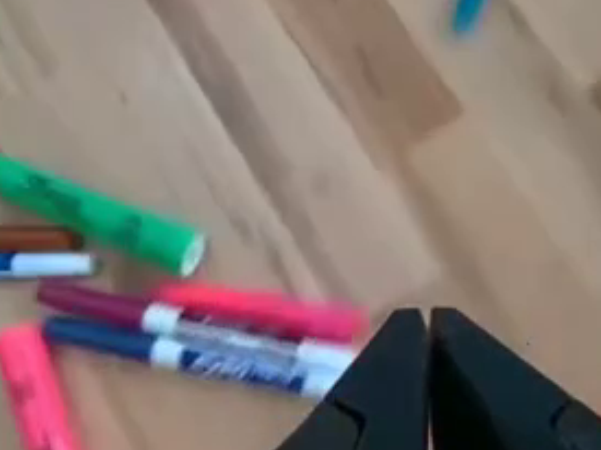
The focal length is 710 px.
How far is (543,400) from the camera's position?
0.235ft

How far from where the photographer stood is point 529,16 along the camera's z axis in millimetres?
288

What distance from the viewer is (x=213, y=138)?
0.300 metres

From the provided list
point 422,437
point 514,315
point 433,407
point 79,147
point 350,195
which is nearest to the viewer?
point 422,437

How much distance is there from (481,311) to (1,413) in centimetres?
19.3

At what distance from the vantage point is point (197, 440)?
0.276m

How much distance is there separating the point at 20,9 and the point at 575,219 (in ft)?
0.845

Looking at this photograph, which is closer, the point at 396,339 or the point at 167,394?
the point at 396,339

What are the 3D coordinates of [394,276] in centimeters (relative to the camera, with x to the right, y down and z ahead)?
(3.7, 2.0, 27.6)

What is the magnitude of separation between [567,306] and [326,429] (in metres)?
0.219

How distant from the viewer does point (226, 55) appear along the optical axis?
1.006ft

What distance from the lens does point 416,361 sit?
83mm

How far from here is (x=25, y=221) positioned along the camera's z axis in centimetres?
30.6

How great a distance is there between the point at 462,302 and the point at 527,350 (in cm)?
3.0

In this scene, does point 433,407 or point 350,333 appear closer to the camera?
point 433,407

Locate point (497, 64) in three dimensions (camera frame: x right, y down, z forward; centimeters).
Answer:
(8.1, -6.6, 28.6)

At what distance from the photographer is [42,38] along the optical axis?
32.3cm

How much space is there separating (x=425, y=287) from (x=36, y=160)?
0.172 m

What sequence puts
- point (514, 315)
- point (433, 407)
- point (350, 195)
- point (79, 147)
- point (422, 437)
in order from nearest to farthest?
point (422, 437) < point (433, 407) < point (514, 315) < point (350, 195) < point (79, 147)

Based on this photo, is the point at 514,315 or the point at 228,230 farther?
the point at 228,230

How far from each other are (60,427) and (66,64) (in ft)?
0.501

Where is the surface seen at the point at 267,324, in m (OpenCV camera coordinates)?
(-0.012, 0.038, 0.275)

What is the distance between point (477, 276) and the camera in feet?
0.887
